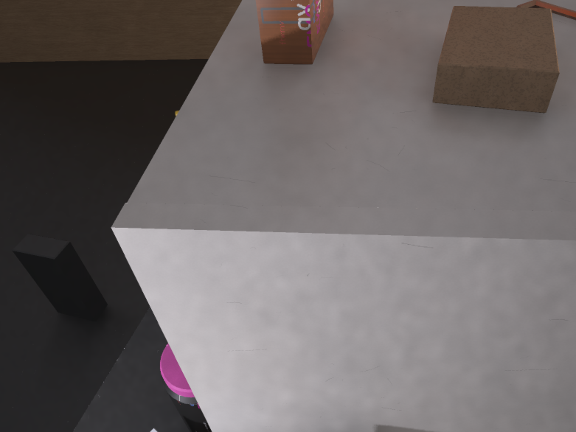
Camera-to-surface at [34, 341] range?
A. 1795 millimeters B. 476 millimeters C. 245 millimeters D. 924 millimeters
A.
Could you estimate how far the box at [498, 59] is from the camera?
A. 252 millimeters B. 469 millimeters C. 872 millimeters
A.
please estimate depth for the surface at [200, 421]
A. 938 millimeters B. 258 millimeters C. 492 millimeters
C.
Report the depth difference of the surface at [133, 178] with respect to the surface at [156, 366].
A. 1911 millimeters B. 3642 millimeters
A.
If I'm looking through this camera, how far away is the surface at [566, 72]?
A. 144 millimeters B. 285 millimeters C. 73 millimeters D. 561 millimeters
B.
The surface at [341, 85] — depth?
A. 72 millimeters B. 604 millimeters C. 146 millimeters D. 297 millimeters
D.
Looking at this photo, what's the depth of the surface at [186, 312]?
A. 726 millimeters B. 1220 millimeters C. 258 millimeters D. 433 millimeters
C.
